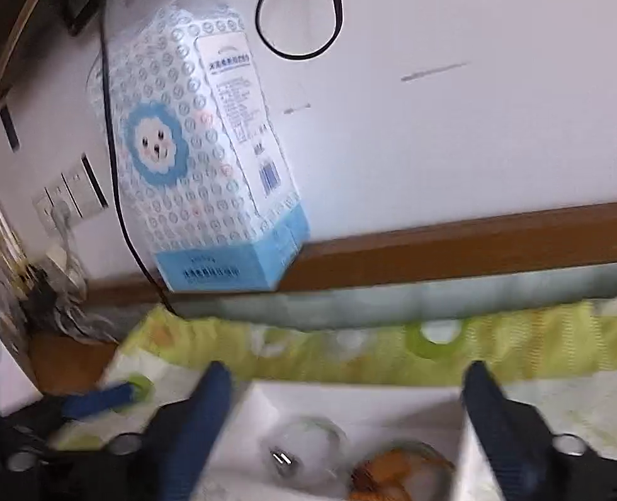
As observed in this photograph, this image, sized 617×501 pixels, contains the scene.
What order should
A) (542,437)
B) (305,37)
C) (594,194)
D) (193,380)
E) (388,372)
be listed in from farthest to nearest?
1. (193,380)
2. (388,372)
3. (305,37)
4. (594,194)
5. (542,437)

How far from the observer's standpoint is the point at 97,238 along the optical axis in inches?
22.77

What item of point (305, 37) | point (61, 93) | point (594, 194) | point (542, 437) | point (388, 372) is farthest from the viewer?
point (61, 93)

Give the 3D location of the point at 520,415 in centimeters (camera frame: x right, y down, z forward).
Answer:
(5.1, 4.0, 7.8)

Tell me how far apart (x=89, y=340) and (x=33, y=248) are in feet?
0.90

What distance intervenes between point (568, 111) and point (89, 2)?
48.9cm

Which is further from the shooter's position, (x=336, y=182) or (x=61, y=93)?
(x=61, y=93)

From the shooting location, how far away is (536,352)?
269mm

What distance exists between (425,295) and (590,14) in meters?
0.30

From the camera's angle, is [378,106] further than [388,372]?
No

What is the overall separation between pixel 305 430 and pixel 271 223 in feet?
0.60

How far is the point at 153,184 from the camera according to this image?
33.5 centimetres

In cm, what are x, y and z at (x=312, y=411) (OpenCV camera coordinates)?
(0.2, 13.5, 30.5)

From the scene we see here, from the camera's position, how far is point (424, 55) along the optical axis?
26.9 centimetres

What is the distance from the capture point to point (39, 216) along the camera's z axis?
64.1cm

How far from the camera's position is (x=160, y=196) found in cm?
34.2

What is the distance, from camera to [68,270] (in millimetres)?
619

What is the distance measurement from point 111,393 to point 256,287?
0.16m

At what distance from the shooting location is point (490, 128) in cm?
27.4

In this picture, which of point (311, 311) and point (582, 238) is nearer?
point (582, 238)

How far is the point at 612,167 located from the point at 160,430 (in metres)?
0.34

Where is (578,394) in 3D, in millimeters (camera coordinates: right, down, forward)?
(197, 106, 220)

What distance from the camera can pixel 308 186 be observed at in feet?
1.22
